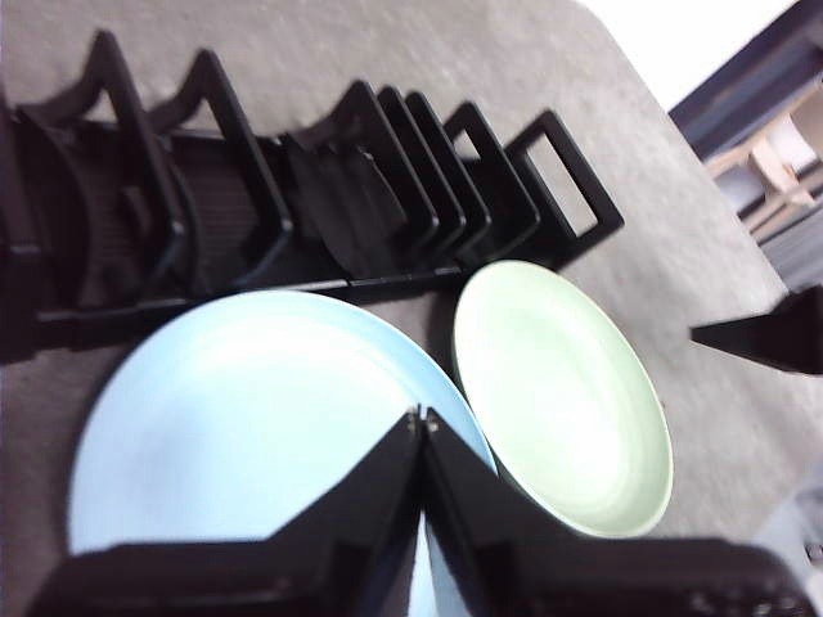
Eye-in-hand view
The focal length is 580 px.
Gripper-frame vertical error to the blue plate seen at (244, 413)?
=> 7.4 cm down.
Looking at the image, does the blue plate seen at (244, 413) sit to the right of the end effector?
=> No.
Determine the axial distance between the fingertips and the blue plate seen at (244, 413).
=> About 13.2 cm.
